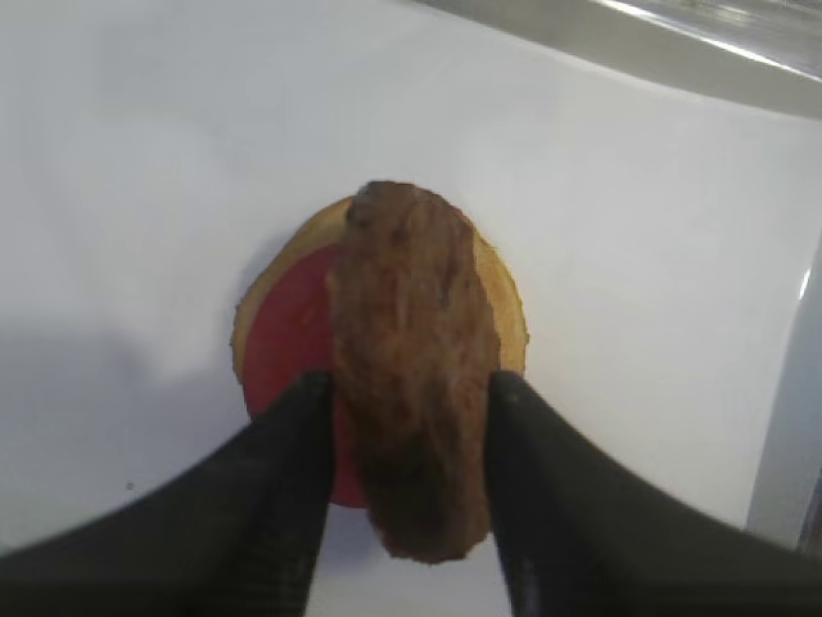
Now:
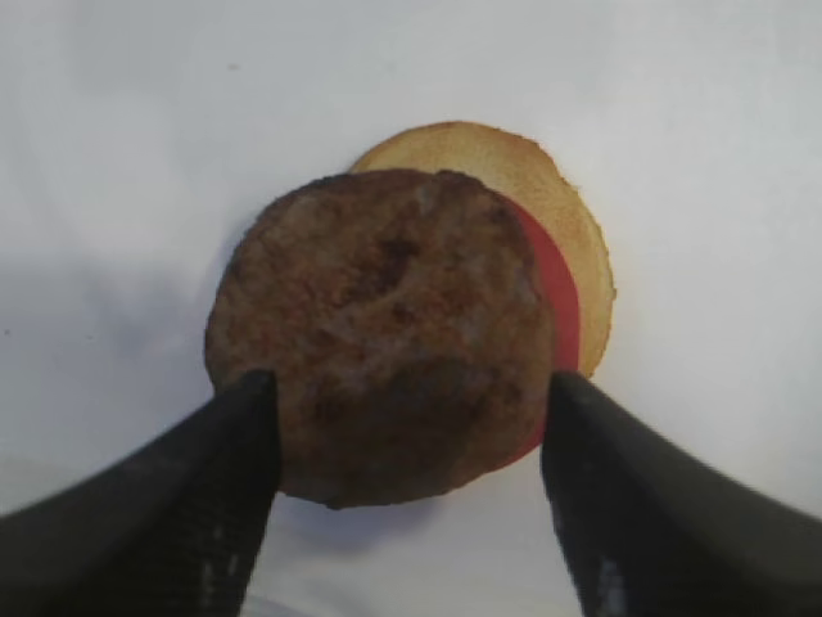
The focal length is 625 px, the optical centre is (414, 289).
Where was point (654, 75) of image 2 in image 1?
[561, 156]
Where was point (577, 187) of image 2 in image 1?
[494, 247]
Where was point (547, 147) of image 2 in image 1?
[469, 212]
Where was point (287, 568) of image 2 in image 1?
hidden
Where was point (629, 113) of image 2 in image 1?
[541, 187]
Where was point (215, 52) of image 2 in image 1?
[188, 126]
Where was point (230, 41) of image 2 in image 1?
[202, 118]
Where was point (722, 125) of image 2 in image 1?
[618, 199]
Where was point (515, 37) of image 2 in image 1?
[446, 122]
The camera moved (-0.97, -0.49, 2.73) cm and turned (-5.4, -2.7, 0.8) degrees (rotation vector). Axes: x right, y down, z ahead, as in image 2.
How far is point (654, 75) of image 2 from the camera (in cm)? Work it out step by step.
In image 1: (561, 156)
Lens distortion: small
Corrected for the turn = (561, 156) rotated by (5.4, 2.7, -0.8) degrees = (594, 89)
Shift in x = 594 - 654 = -60 px
Pixels from centre = 594 - 414 = 180 px
Depth = (focal length * move right - pixels from centre * move ahead) / shift = (625 * (-0.97) - 180 * 2.73) / (-60) = (-606.25 - 491.4) / (-60) = -1097.65 / (-60) = 18.3 cm
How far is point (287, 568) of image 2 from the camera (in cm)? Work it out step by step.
In image 1: hidden, so can't triangulate
Estimated depth: about 19.9 cm
